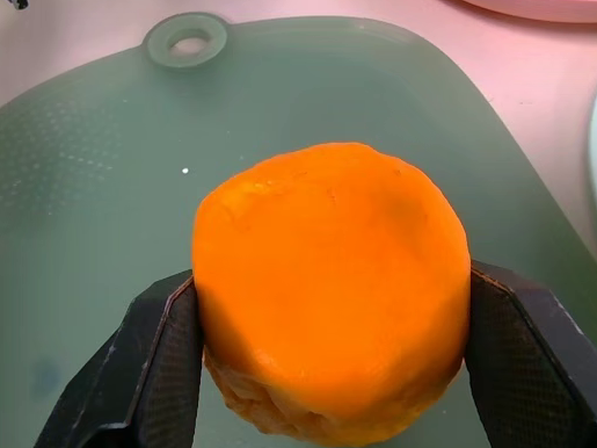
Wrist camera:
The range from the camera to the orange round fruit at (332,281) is 80 millimetres.
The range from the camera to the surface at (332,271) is 81 millimetres.
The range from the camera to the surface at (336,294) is 79 millimetres.
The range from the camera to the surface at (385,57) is 191 millimetres.
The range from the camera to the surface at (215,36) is 199 millimetres.
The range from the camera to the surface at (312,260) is 83 millimetres.
